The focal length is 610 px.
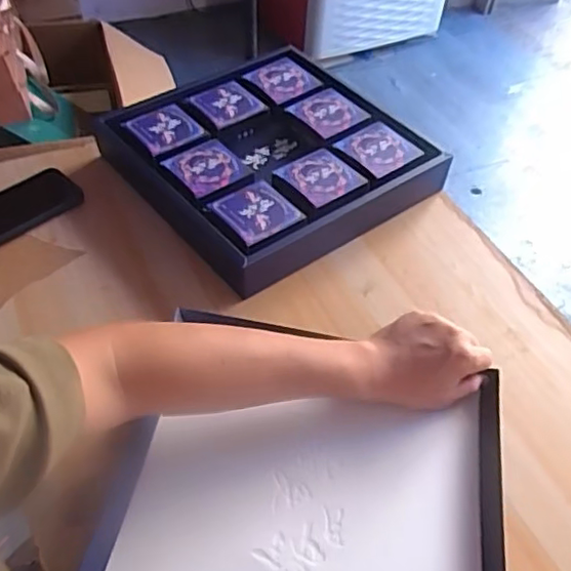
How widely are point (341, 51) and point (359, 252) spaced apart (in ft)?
6.975

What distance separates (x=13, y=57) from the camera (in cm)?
137.4

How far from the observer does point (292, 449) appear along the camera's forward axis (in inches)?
23.03

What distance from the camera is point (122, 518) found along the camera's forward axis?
51.7 centimetres

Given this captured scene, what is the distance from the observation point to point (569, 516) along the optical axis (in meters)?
0.564

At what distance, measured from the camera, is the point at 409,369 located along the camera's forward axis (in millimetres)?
590

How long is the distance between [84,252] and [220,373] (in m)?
0.327

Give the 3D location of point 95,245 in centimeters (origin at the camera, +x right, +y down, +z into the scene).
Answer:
(-24.0, -4.8, 78.2)

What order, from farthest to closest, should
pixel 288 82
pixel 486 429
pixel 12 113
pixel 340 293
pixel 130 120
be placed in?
1. pixel 12 113
2. pixel 288 82
3. pixel 130 120
4. pixel 340 293
5. pixel 486 429

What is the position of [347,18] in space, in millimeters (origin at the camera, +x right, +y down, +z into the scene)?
(250, -1077, 2664)

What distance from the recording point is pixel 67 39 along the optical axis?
1741 millimetres

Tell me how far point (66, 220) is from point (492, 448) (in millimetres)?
578

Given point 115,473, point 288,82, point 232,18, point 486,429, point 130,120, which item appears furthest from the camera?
point 232,18

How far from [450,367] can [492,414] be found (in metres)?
0.082

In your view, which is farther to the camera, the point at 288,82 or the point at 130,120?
the point at 288,82

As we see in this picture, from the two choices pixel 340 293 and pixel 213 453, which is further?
pixel 340 293

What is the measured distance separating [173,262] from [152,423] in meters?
0.266

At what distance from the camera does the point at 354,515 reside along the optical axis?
1.774 feet

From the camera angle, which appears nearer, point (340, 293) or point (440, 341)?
point (440, 341)

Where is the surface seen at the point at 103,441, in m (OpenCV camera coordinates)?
(-0.172, 0.148, 0.563)

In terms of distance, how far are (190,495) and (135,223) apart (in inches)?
15.61

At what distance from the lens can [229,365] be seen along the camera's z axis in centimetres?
51.9

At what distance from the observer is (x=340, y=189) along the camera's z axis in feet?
2.557
